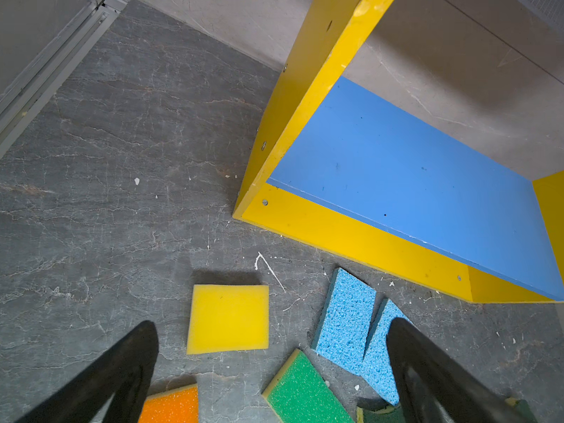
width of the yellow foam sponge at (230, 309) (centimeters) = 9.7
the yellow foam sponge at (230, 309) depth from viewpoint (centimeters) = 29.7
the bright green sponge at (298, 395) camera depth (centimeters) = 30.0
